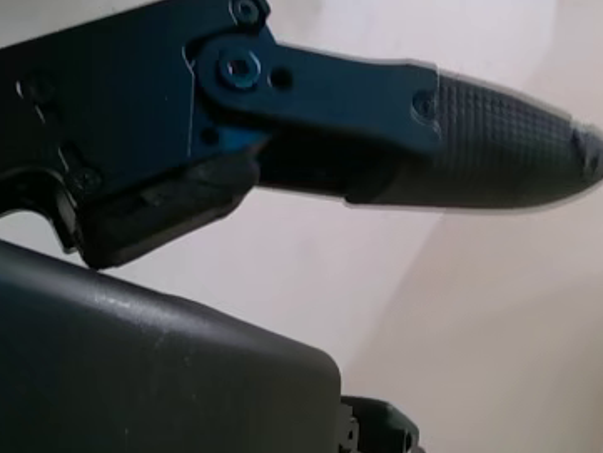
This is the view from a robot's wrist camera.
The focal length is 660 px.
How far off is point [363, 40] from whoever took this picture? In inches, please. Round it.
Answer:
19 in
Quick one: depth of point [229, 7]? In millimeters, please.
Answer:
91 mm
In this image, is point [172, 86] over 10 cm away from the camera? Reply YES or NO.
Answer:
NO
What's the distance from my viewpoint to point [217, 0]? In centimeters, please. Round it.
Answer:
9 cm
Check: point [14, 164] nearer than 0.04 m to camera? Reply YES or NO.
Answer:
NO
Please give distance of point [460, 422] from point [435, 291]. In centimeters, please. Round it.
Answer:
19 cm
